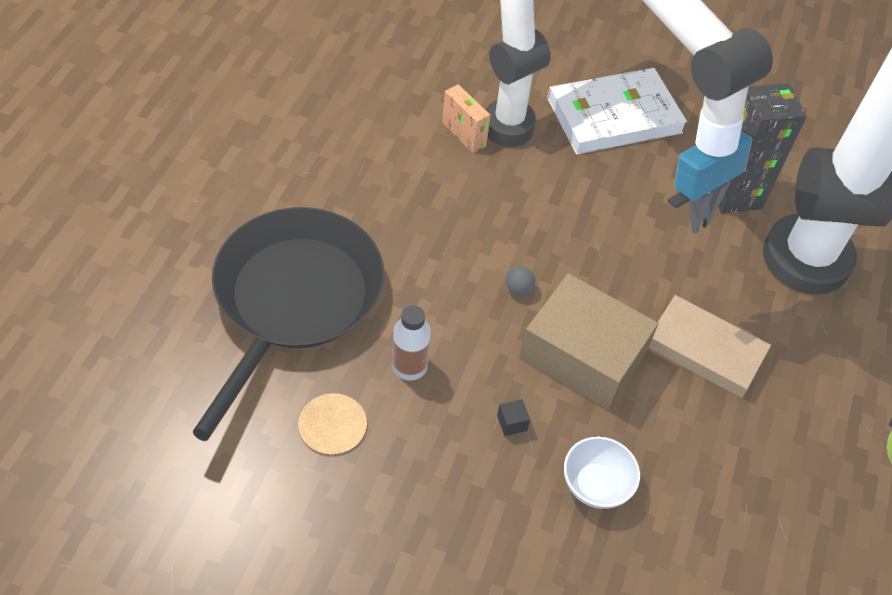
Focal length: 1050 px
(1) Which of the two, the book at pixel (615, 111) or the box at pixel (709, 346), is further from the camera?
Solution: The book
(2) I'd like to know the distance between the book at pixel (615, 111) and the box at pixel (709, 346). Answer in meters.
Solution: 0.5 m
(3) what is distance of the spot at pixel (19, 114) to the camera
Answer in meters.
Solution: 1.7 m
(4) As seen in the photo, which lies farther from the camera: the spot at pixel (422, 66) or the coaster at pixel (332, 424)?
Solution: The spot at pixel (422, 66)
(5) Find the real distance, not the image one, between the coaster at pixel (332, 424) and the spot at pixel (548, 365). Answer in meters.
Solution: 0.3 m
(6) How far into the scene is the spot at pixel (808, 152), counting from the camera? Answer in meters.
Solution: 1.5 m
